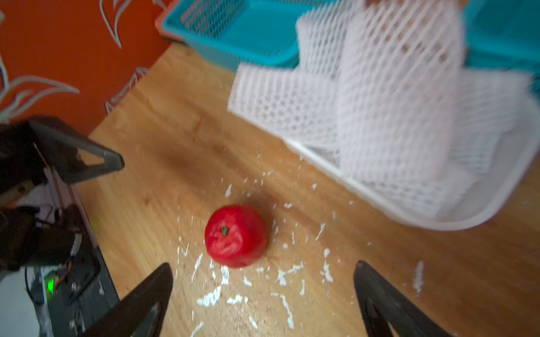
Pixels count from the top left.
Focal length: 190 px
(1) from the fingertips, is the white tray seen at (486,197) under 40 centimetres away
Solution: yes
